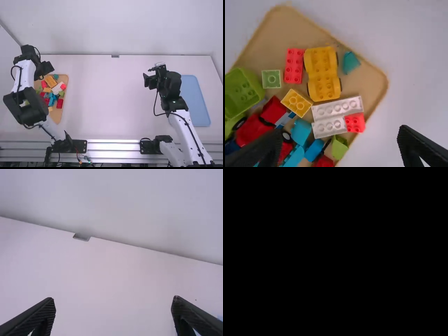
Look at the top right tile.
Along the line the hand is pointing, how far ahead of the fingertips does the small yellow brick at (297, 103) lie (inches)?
Estimated 5.6 in.
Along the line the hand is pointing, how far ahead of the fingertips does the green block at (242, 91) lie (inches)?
Estimated 5.7 in.
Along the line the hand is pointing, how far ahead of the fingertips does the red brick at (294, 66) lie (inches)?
Estimated 7.1 in.
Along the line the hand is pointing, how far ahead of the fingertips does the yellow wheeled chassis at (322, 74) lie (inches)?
Estimated 6.6 in.
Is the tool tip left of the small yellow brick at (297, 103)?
No.
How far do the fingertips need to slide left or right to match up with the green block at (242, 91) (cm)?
About 17.7 cm left.
